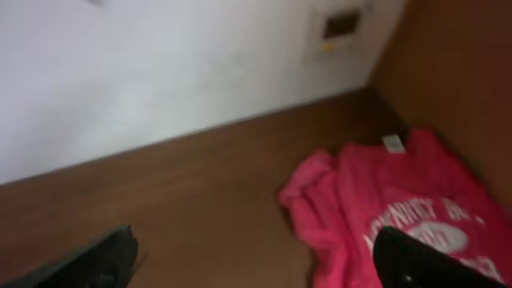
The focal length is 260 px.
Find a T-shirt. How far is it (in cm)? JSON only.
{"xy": [369, 189], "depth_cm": 53.3}
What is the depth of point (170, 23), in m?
0.405
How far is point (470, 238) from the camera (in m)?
0.484
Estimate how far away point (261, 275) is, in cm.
45.9
